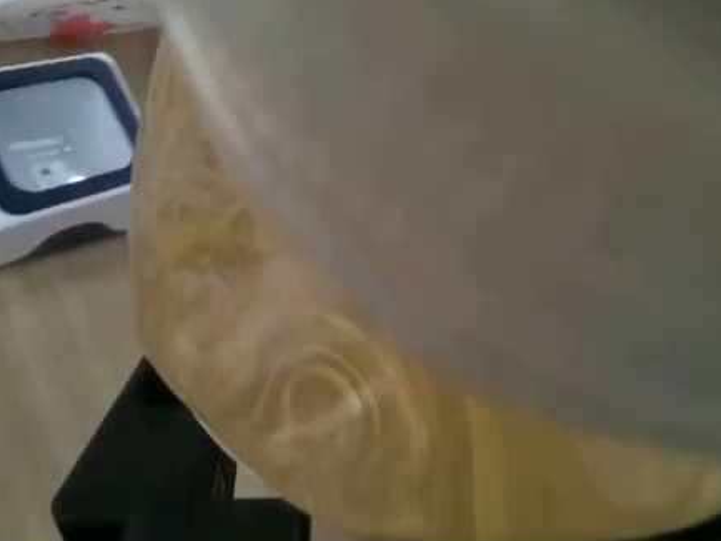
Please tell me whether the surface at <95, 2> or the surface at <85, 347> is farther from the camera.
the surface at <95, 2>
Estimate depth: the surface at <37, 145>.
approx. 0.286 m
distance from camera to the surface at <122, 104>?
approx. 0.322 m
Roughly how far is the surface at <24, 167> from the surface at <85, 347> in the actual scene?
approx. 0.108 m
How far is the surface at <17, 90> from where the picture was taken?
approx. 0.289 m
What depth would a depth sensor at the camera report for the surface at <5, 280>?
approx. 0.306 m
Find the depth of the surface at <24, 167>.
approx. 0.284 m
